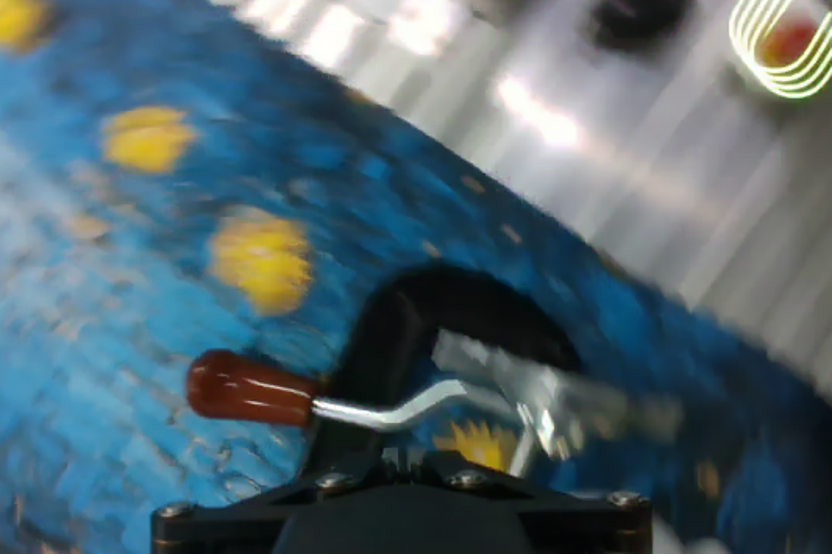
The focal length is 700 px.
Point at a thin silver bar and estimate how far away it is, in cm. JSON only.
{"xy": [450, 392], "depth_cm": 41.4}
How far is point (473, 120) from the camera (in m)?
0.44
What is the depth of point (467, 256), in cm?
44.1
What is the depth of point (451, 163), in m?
0.44
